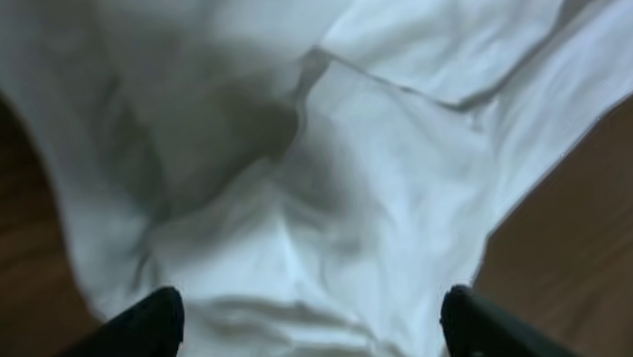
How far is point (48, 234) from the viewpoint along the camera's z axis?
159mm

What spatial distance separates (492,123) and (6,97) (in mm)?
239

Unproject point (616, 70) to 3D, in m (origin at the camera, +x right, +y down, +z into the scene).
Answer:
(0.185, -0.066, 0.221)

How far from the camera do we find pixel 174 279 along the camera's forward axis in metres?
0.17

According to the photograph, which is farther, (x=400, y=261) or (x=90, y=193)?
(x=400, y=261)

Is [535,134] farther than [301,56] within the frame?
Yes

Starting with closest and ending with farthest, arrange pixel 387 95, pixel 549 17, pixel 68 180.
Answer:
pixel 68 180 → pixel 387 95 → pixel 549 17

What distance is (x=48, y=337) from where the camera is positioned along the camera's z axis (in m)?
0.16

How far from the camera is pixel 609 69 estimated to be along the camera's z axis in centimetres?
22.0

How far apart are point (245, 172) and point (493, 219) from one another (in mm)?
140

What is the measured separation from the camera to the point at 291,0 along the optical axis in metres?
0.18

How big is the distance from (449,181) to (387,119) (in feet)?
0.16

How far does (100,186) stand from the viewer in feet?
0.54

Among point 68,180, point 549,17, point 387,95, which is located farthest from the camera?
point 549,17

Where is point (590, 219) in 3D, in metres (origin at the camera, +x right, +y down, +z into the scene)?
(0.166, 0.025, 0.219)

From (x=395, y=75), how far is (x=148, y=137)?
0.13 m

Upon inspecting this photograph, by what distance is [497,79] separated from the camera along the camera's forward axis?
0.20 metres

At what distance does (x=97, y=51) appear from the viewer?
0.534ft

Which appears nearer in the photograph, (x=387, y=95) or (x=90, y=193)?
(x=90, y=193)

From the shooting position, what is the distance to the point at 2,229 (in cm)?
15.5

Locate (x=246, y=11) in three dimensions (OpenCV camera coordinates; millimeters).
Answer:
(-34, -82, 176)

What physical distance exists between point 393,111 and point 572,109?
11.4 centimetres

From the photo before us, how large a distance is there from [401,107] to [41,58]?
0.17 metres
